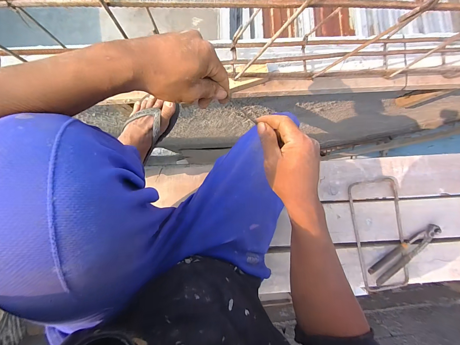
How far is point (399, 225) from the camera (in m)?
0.62
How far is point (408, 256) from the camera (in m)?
0.62
